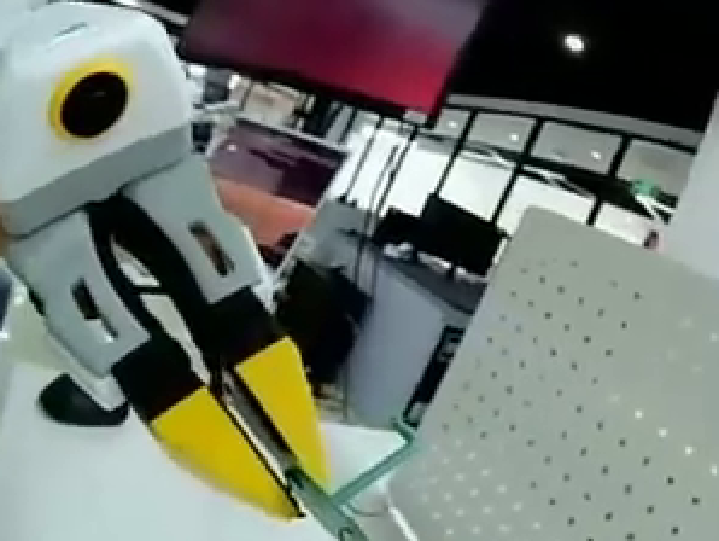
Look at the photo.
depth at the point at <387, 134> (m): 6.44
3D distance between the point at <389, 196> and the point at <478, 283> (m): 2.91
the point at <478, 283> depth (m): 3.23
3D dist the point at <387, 134> to the point at <700, 211> (m): 4.61
the point at <145, 539> depth value (m): 0.35
further back: the point at <700, 211> or the point at <215, 399>: point at <700, 211>
direct distance the point at <215, 399>–the point at <145, 539> (m): 0.30
